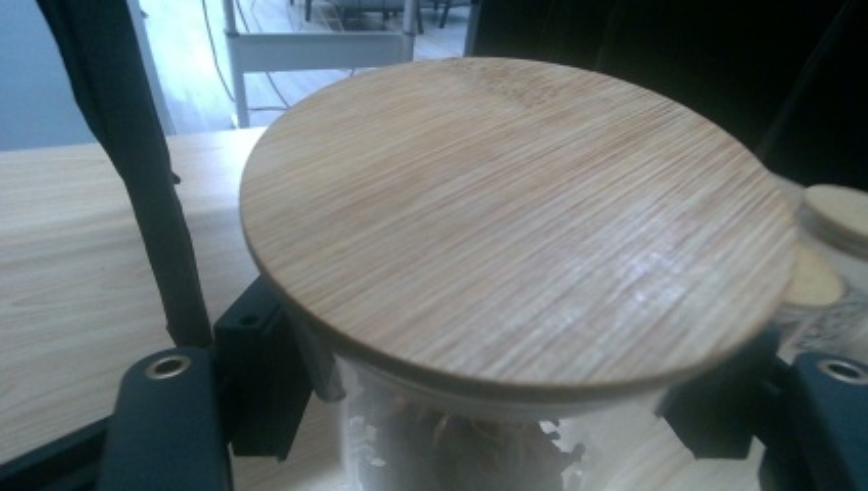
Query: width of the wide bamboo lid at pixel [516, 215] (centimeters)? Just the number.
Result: 7.6
